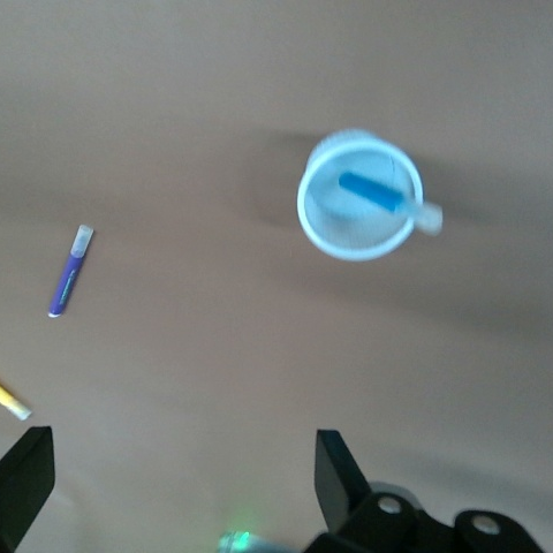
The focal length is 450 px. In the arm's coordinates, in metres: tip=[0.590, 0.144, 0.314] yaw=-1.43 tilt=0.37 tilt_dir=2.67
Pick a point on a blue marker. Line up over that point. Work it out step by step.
Blue marker: at (83, 236)
Where the gripper would land: (271, 212)
Error right in the image ~ -0.208 m
Error up in the image ~ -0.037 m
Image right, in the arm's axes = (cos(yaw), sin(yaw)) = (cos(-1.43), sin(-1.43)) = (0.140, -0.990)
Image up, in the arm's axes = (-sin(yaw), cos(yaw)) = (0.990, 0.140)
Move = error right * image right + error up * image up = -0.208 * (0.140, -0.990) + (-0.037) * (0.990, 0.140) = (-0.066, 0.201) m
Target = tip + move = (0.590, 0.144) + (-0.066, 0.201) = (0.524, 0.345) m
Length of the move = sqrt((-0.066)**2 + 0.201**2) = 0.212 m
Already lined up (within 0.02 m)? 0.212 >= 0.02, so no
